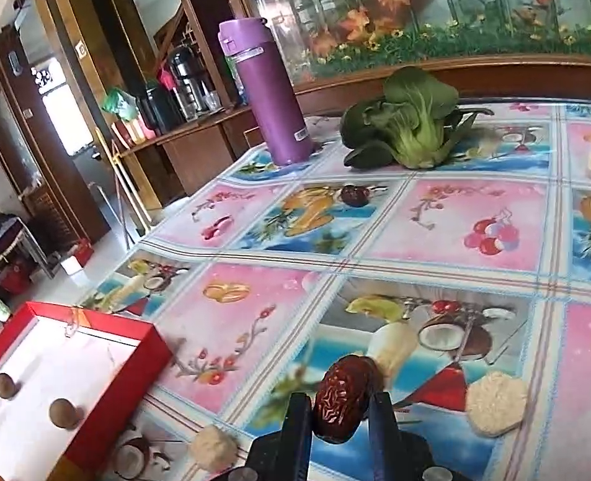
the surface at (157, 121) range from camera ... 168.0 cm
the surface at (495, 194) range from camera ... 28.9 cm
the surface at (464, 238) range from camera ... 25.5 cm
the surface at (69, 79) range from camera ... 195.3 cm
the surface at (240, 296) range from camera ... 29.3 cm
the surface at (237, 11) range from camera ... 132.5 cm
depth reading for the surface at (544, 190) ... 27.1 cm
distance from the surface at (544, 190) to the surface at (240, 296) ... 26.6 cm
